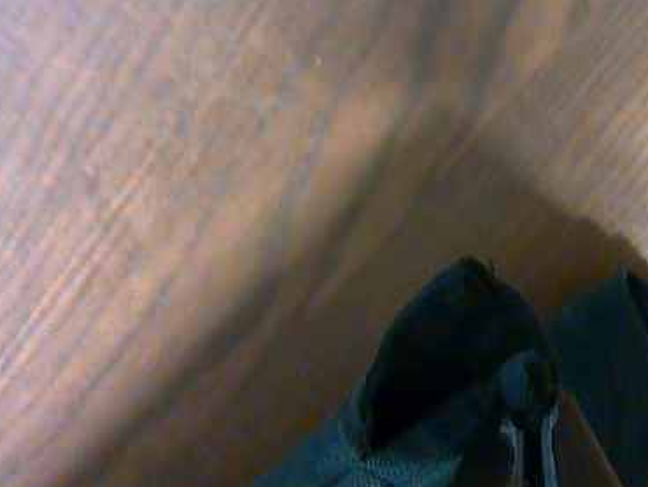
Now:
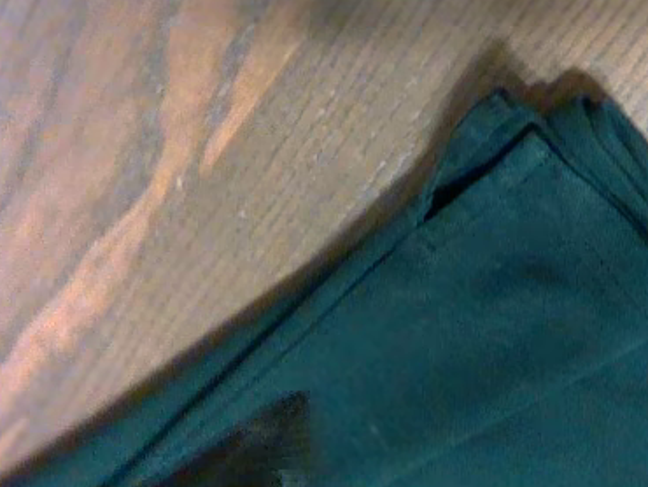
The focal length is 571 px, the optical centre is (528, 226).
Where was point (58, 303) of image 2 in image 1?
[163, 425]
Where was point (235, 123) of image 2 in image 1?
[342, 277]
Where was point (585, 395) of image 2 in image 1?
out of view
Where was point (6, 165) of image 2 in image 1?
[142, 302]
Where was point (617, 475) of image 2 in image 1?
out of view
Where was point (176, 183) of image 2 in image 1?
[283, 325]
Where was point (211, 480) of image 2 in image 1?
on the gripper
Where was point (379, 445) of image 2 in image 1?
out of view
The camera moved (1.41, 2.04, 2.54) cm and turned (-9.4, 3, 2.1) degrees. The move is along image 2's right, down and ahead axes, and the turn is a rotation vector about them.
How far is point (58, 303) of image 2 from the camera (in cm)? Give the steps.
Same point in image 1: (163, 425)
Lens distortion: too large to triangulate
Depth: about 20.8 cm
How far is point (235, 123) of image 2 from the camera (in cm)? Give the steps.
Same point in image 1: (342, 277)
Lens distortion: small
With the camera's turn undone = (342, 277) rotated by (9.4, -3, -2.1) degrees = (309, 191)
Shift in x = 309 - 235 = 74 px
Pixels from centre = 309 - 528 = -219 px
Depth = (focal length * move right - pixels from centre * move ahead) / shift = (571 * 1.41 - (-219) * 2.54) / 74 = (805.11 - (-556.26)) / 74 = 1361.37 / 74 = 18.4 cm
